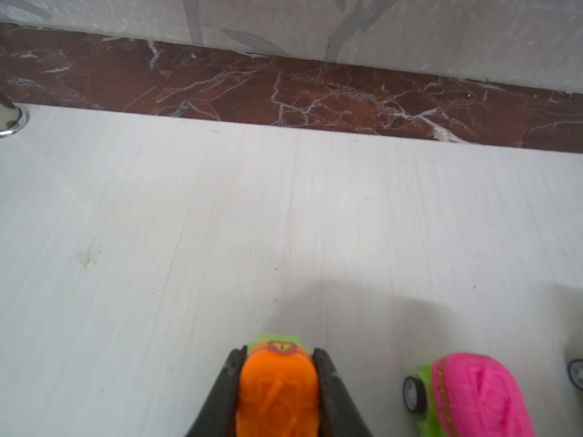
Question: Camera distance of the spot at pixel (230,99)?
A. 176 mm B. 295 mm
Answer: B

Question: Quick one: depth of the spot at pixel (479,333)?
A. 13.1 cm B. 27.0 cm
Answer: A

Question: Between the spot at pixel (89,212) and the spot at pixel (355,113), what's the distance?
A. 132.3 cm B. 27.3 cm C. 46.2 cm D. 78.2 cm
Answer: B

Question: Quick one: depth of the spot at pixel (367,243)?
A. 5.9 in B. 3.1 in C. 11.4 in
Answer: A

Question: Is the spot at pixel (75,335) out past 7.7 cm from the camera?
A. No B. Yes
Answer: B

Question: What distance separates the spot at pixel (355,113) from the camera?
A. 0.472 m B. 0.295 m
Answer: B

